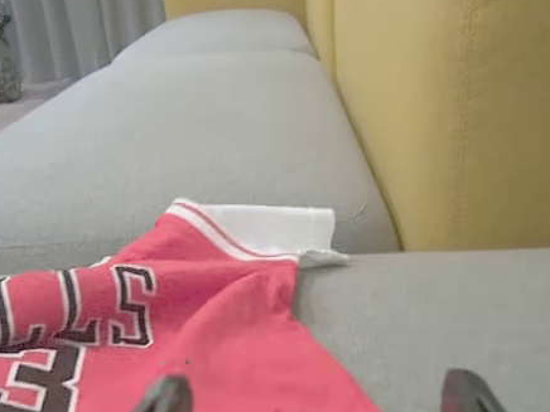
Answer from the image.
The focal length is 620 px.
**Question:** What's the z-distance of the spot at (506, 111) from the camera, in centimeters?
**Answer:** 50.7

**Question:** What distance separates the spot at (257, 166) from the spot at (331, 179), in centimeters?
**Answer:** 8.0

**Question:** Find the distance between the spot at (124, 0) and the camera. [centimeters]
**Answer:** 364.0

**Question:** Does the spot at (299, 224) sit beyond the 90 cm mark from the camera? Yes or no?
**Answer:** no

